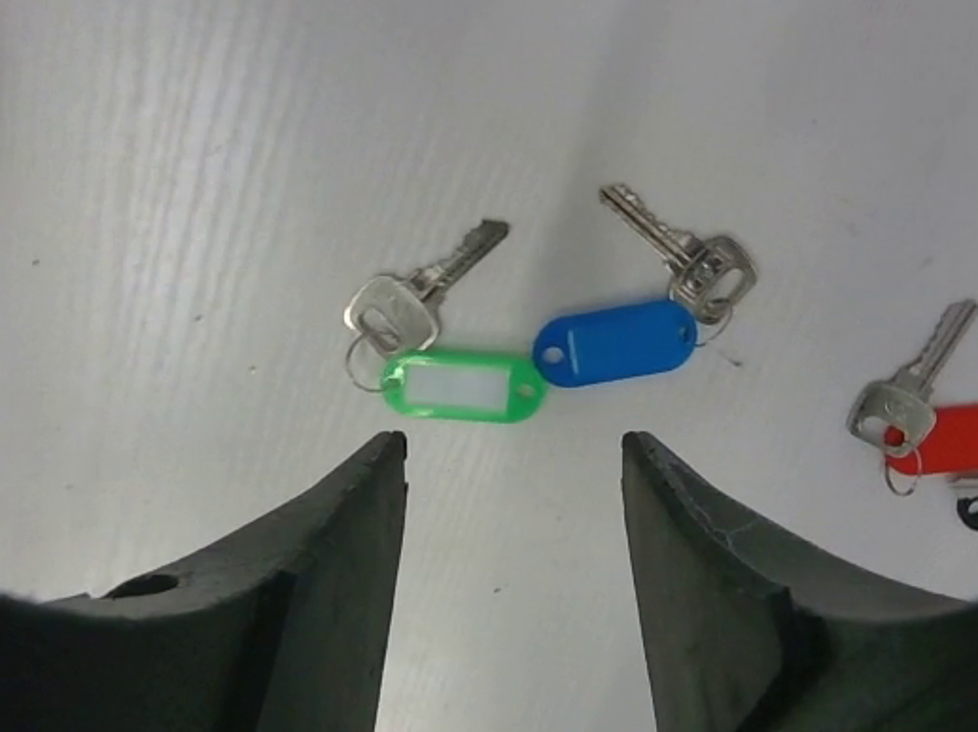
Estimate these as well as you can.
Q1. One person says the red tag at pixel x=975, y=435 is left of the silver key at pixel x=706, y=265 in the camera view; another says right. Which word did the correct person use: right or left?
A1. right

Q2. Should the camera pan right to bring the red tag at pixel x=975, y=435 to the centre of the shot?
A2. yes

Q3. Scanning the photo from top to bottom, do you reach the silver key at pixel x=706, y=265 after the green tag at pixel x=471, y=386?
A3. no

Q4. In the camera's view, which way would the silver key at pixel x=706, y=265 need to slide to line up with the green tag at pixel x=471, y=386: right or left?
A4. left

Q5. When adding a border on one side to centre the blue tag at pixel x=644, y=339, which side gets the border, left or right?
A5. right

